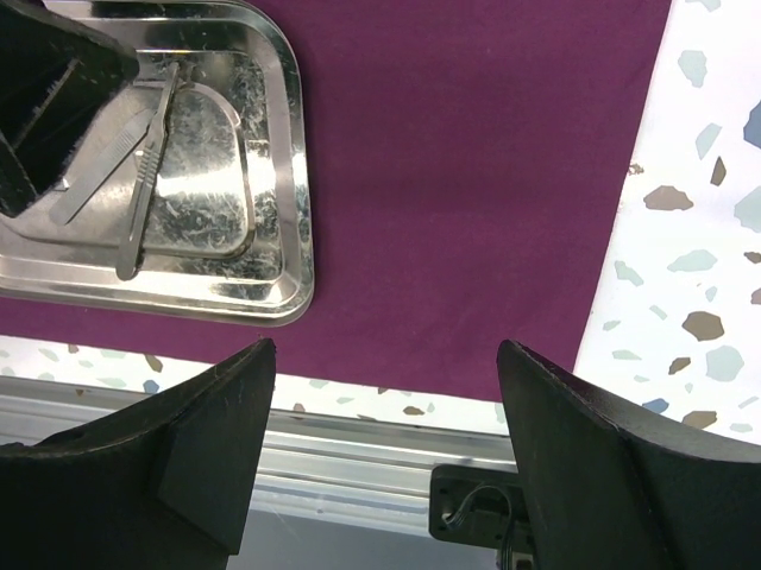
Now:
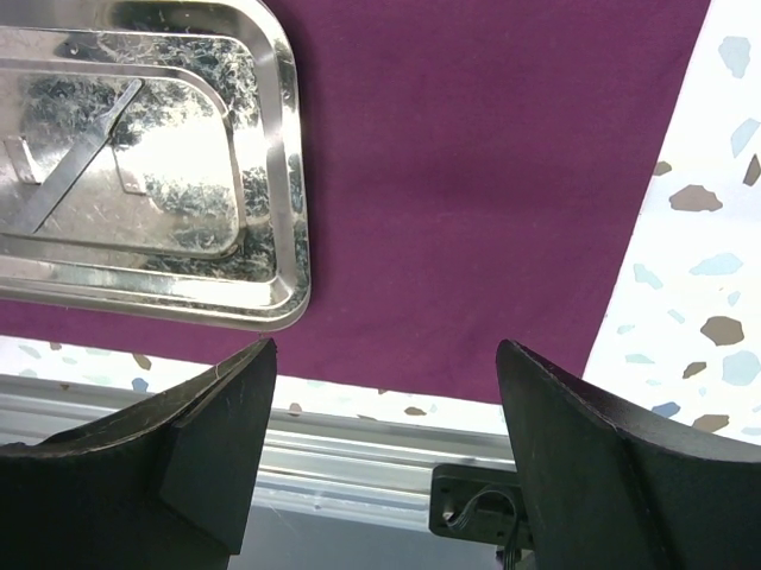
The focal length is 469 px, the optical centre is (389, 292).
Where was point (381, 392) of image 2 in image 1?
[380, 391]
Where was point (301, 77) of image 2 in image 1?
[305, 89]
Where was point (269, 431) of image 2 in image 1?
[272, 433]
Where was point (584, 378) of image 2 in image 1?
[579, 376]
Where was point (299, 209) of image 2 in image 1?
[303, 209]
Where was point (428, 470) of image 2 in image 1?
[427, 472]
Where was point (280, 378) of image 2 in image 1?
[282, 377]
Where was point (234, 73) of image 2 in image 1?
[245, 84]
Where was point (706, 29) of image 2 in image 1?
[666, 42]
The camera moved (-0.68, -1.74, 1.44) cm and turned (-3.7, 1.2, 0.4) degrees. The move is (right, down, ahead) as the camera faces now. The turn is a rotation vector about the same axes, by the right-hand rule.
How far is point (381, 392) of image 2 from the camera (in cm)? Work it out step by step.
Same point in image 1: (380, 391)
Lens distortion: small
Corrected for the turn = (380, 391) rotated by (3.7, -1.2, -0.4) degrees = (371, 360)
Disparity in y = 360 - 392 = -32 px
Pixels from centre = 360 - 292 = 68 px
Depth = (focal length * move down - pixels from centre * move ahead) / disparity = (469 * (-1.74) - 68 * 1.44) / (-32) = (-816.06 - 97.92) / (-32) = -913.98 / (-32) = 28.6 cm
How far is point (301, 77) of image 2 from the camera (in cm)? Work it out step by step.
Same point in image 1: (305, 89)
Lens distortion: small
Corrected for the turn = (305, 89) rotated by (3.7, -1.2, -0.4) degrees = (290, 52)
Disparity in y = 52 - 77 = -25 px
Pixels from centre = 52 - 292 = -240 px
Depth = (focal length * move down - pixels from centre * move ahead) / disparity = (469 * (-1.74) - (-240) * 1.44) / (-25) = (-816.06 - (-345.6)) / (-25) = -470.46 / (-25) = 18.8 cm
